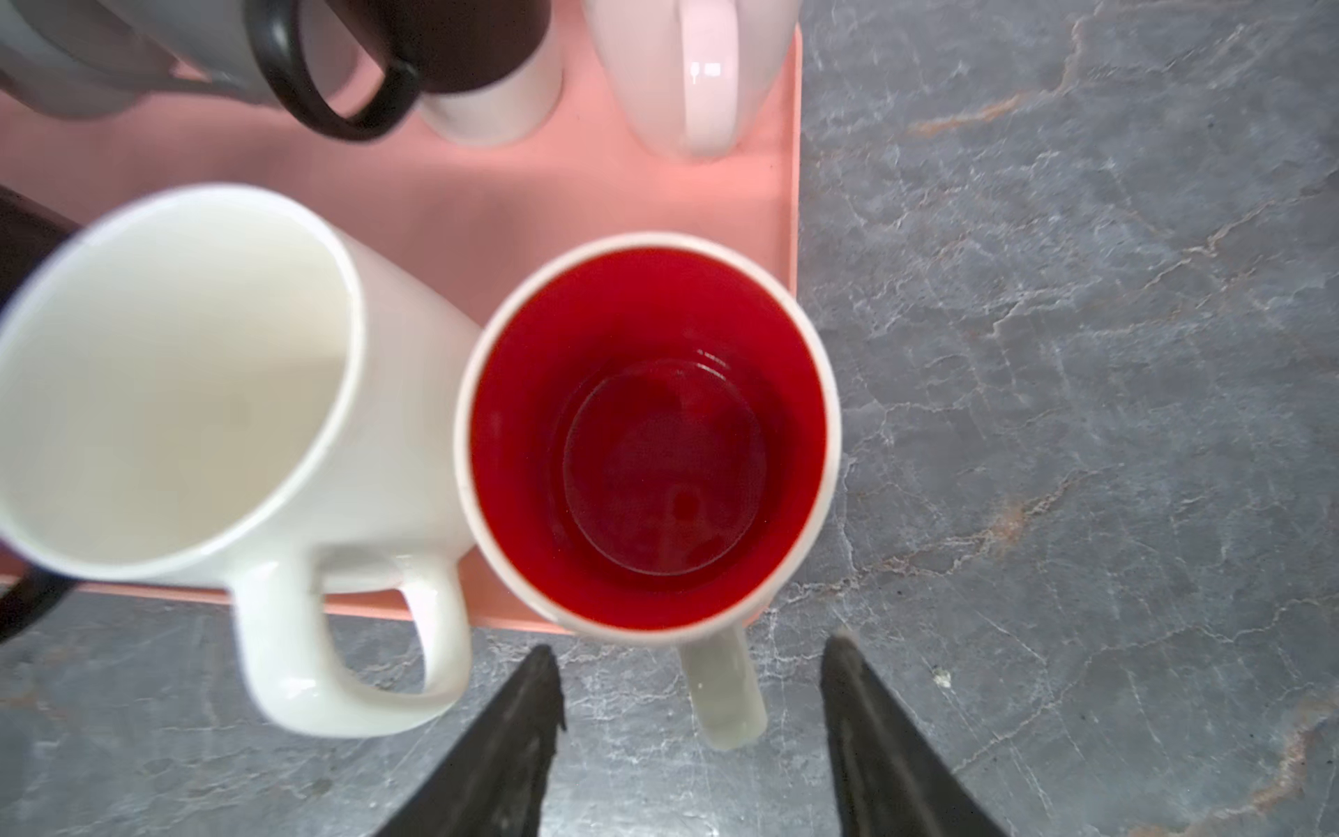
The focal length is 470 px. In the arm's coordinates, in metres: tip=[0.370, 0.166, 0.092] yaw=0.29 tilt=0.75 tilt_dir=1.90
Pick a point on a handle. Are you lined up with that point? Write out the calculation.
Handle: at (323, 120)
Going straight down, the gripper lands at: (692, 616)
Error right in the picture: about -0.110 m
Error up in the picture: about 0.140 m
Picture right, in the arm's axes = (cos(yaw), sin(yaw)) = (cos(0.29), sin(0.29)) = (0.958, 0.286)
Picture up, in the arm's axes = (-sin(yaw), cos(yaw)) = (-0.286, 0.958)
Move = error right * picture right + error up * picture up = -0.110 * (0.958, 0.286) + 0.140 * (-0.286, 0.958) = (-0.145, 0.103) m
Goal = tip + move = (0.370, 0.166) + (-0.145, 0.103) = (0.225, 0.269) m
Length of the move = sqrt((-0.145)^2 + 0.103^2) = 0.178 m
Lined up (within 0.02 m)? 0.178 >= 0.02, so no
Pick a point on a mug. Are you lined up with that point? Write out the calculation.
Mug: at (648, 416)
Going straight down, the gripper lands at: (692, 616)
Error right in the picture: about -0.015 m
Error up in the picture: about 0.067 m
Picture right, in the arm's axes = (cos(yaw), sin(yaw)) = (cos(0.29), sin(0.29)) = (0.958, 0.286)
Picture up, in the arm's axes = (-sin(yaw), cos(yaw)) = (-0.286, 0.958)
Move = error right * picture right + error up * picture up = -0.015 * (0.958, 0.286) + 0.067 * (-0.286, 0.958) = (-0.034, 0.060) m
Goal = tip + move = (0.370, 0.166) + (-0.034, 0.060) = (0.336, 0.226) m
Length of the move = sqrt((-0.034)^2 + 0.060^2) = 0.069 m
Lined up (within 0.02 m)? 0.069 >= 0.02, so no
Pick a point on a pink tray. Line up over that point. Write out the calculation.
Pink tray: at (467, 213)
Going straight down, the gripper lands at: (692, 616)
Error right in the picture: about -0.096 m
Error up in the picture: about 0.154 m
Picture right, in the arm's axes = (cos(yaw), sin(yaw)) = (cos(0.29), sin(0.29)) = (0.958, 0.286)
Picture up, in the arm's axes = (-sin(yaw), cos(yaw)) = (-0.286, 0.958)
Move = error right * picture right + error up * picture up = -0.096 * (0.958, 0.286) + 0.154 * (-0.286, 0.958) = (-0.136, 0.120) m
Goal = tip + move = (0.370, 0.166) + (-0.136, 0.120) = (0.234, 0.286) m
Length of the move = sqrt((-0.136)^2 + 0.120^2) = 0.181 m
Lined up before moving (within 0.02 m)? 0.181 >= 0.02, so no
